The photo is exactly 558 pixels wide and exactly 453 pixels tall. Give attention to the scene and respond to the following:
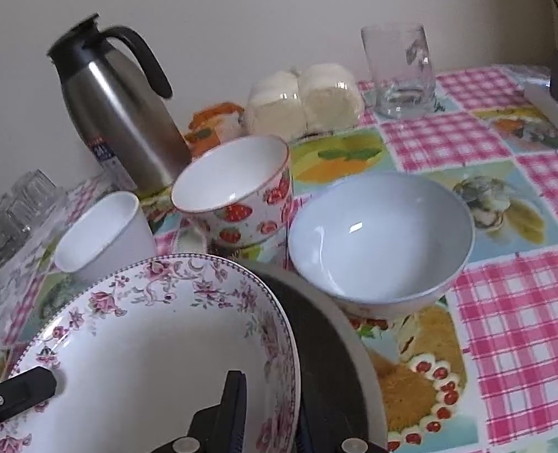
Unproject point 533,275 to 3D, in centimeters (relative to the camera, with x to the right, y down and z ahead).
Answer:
(18.1, 2.4, 19.0)

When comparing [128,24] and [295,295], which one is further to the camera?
[128,24]

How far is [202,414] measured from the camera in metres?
0.088

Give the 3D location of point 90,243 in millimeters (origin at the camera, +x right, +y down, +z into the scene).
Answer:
(-219, 12, 353)

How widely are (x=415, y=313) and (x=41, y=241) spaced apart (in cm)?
63.0

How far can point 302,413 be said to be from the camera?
8.8 cm

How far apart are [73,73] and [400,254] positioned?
1.434 ft

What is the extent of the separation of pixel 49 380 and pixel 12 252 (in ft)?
1.818

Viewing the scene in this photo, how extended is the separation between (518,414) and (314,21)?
0.579 m

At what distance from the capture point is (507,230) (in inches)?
8.89

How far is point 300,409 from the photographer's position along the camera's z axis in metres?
0.091

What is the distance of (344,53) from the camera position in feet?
1.727

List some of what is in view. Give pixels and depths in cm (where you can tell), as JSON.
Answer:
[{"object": "checked tablecloth", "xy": [549, 301], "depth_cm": 17.2}, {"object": "strawberry-patterned bowl", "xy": [234, 196]}, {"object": "larger steel plate", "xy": [339, 373], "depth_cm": 14.1}, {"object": "glass cup", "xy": [403, 68]}, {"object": "pale blue bowl", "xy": [378, 234], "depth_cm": 23.6}, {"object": "white square bowl", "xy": [107, 240]}]

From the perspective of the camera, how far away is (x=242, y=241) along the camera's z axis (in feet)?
0.959

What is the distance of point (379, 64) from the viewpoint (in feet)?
1.232

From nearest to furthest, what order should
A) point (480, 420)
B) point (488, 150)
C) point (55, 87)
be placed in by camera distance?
point (480, 420) → point (488, 150) → point (55, 87)

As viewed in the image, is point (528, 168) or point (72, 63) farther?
point (72, 63)

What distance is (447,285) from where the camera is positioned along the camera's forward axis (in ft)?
0.509
